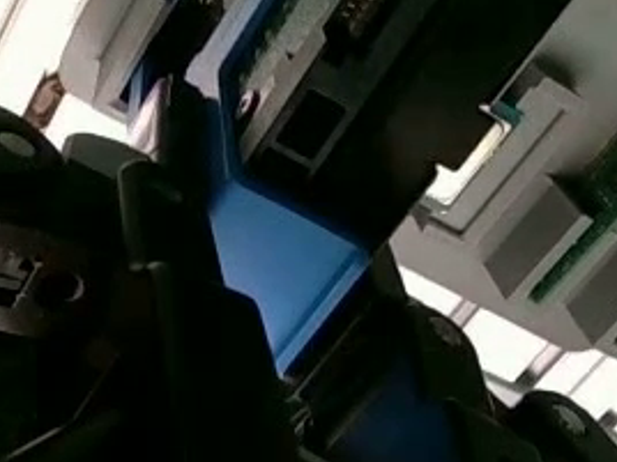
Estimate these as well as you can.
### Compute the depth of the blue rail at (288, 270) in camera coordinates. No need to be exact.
approx. 124 mm

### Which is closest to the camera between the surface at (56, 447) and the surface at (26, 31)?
the surface at (56, 447)

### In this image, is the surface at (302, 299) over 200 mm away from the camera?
no

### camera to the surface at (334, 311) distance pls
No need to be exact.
approx. 136 mm

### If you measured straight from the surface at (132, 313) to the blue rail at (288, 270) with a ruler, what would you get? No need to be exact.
approx. 35 mm

